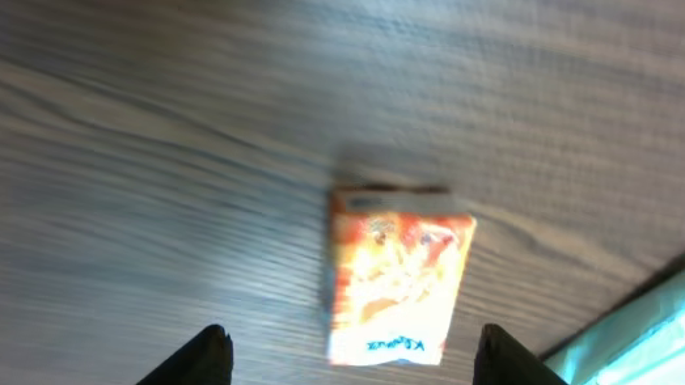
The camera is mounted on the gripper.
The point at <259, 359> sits 20.8cm from the camera.
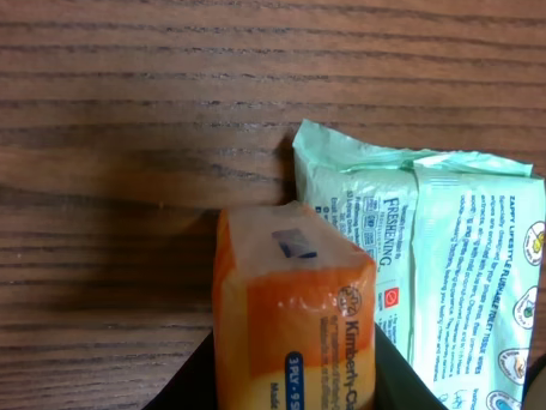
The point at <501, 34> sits 13.6cm from the camera.
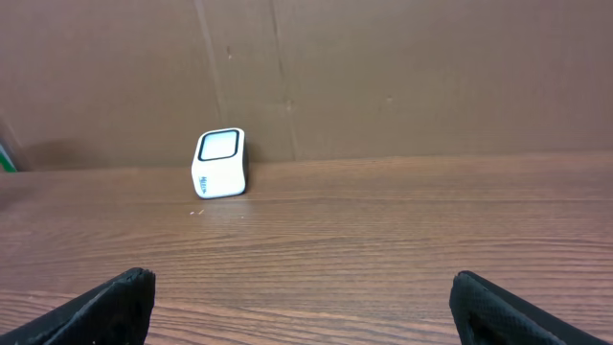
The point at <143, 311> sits 9.0cm from the camera.
